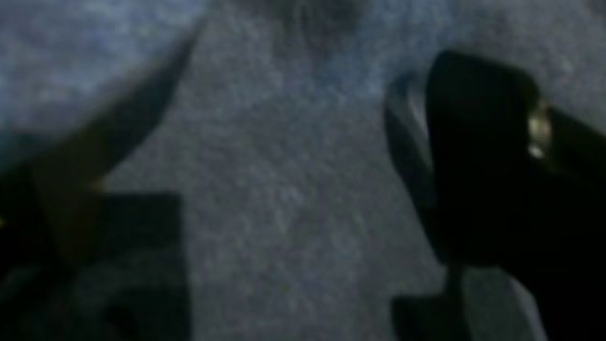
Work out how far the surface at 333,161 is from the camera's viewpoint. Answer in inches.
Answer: 4.3 in
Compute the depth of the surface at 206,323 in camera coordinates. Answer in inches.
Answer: 4.0 in
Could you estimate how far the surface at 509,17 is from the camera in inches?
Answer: 4.6 in
